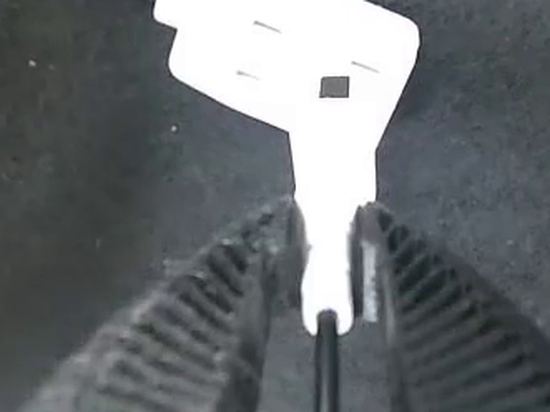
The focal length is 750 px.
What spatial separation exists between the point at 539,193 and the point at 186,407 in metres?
0.120

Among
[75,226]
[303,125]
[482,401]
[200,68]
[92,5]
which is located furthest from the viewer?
[75,226]

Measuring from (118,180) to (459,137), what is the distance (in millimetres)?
86

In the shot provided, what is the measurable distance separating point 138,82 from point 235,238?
7.6cm

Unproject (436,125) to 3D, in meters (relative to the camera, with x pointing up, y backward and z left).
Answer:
(0.019, -0.176, -0.038)

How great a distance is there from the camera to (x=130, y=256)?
0.208 meters

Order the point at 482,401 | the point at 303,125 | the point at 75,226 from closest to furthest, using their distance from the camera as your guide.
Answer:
the point at 482,401, the point at 303,125, the point at 75,226

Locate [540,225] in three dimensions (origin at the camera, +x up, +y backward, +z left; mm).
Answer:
(-5, -184, -66)

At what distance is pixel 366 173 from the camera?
0.128 m

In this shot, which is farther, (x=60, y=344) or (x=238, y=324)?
(x=60, y=344)

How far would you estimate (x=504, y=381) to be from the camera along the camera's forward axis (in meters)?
0.091

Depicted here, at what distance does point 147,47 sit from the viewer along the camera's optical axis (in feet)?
0.585

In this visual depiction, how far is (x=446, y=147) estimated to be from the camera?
7.03 inches

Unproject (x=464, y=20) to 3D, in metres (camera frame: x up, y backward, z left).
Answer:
(0.041, -0.163, -0.042)

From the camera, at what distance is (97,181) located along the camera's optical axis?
198mm

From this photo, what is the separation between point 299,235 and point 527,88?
0.076 m

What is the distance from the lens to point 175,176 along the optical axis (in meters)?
0.194

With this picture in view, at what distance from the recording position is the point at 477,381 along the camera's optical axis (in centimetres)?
9.2

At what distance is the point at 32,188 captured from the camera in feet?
0.662

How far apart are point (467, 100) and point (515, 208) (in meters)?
0.032

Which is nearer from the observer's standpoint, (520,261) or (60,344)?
(520,261)

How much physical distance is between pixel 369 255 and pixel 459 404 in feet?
0.114
